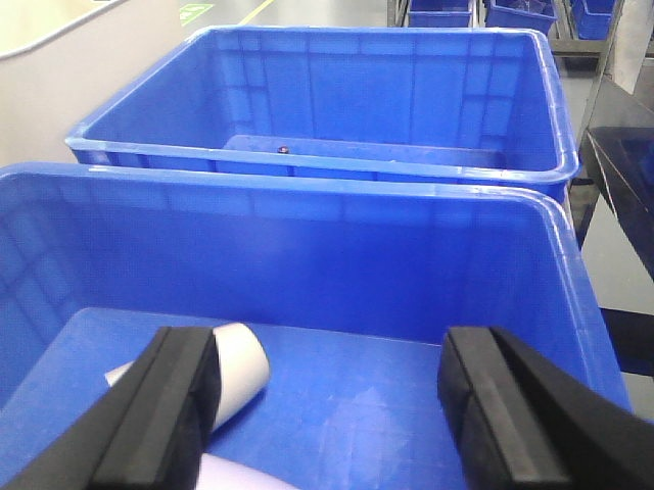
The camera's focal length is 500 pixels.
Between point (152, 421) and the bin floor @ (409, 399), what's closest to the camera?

point (152, 421)

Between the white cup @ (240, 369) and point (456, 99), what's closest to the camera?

white cup @ (240, 369)

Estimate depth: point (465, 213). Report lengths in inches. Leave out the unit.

13.8

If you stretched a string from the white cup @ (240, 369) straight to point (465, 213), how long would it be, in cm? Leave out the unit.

19.8

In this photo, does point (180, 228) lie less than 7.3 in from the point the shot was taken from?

no

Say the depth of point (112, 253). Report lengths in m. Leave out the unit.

0.442

